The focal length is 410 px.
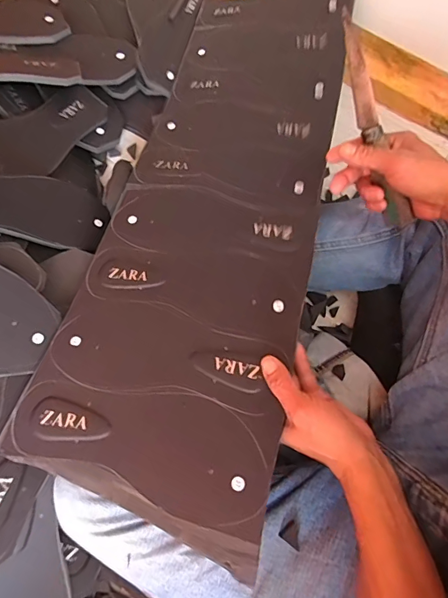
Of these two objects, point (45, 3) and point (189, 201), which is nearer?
point (189, 201)

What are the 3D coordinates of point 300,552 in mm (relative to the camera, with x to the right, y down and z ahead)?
(70, 234, 391)

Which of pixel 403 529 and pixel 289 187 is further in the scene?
pixel 289 187

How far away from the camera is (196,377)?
403 millimetres

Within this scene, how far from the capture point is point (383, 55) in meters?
0.68

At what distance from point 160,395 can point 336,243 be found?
279mm

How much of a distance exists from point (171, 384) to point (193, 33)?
600 mm

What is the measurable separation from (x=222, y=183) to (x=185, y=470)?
1.113ft

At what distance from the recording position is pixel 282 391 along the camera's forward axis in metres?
0.37

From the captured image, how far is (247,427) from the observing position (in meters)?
0.38

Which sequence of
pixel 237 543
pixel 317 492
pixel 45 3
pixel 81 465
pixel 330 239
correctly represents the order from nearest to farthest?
pixel 237 543
pixel 81 465
pixel 317 492
pixel 330 239
pixel 45 3

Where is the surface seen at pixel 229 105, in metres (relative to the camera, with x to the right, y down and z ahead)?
(0.008, -0.282, 0.580)

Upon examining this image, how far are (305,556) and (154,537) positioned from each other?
14.0cm

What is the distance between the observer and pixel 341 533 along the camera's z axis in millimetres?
402

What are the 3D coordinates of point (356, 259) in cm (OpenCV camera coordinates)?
(16.3, -4.9, 50.8)

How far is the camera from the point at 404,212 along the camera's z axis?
42.0cm

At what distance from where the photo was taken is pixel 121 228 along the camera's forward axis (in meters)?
0.50

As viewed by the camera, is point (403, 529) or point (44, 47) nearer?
point (403, 529)

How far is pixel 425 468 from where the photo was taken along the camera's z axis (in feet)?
1.37

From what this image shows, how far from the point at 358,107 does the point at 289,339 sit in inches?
9.51

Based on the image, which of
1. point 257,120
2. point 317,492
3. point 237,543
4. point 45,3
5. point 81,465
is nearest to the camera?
point 237,543

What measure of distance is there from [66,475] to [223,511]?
145mm

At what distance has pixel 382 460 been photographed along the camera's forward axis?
35.4 cm
